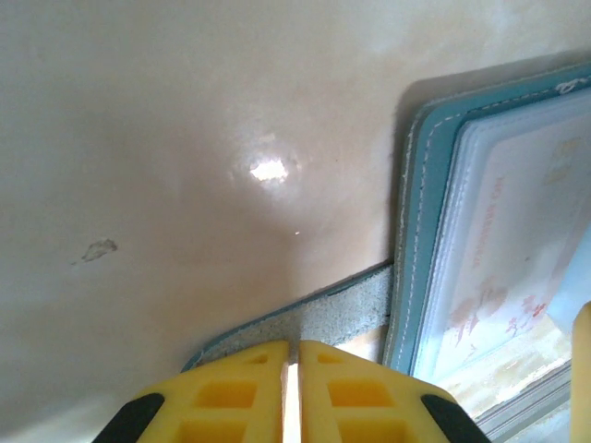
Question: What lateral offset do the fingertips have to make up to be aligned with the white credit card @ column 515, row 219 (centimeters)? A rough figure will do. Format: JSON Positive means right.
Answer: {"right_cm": 6}

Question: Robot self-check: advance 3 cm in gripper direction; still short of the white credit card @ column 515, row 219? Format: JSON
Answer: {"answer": false}

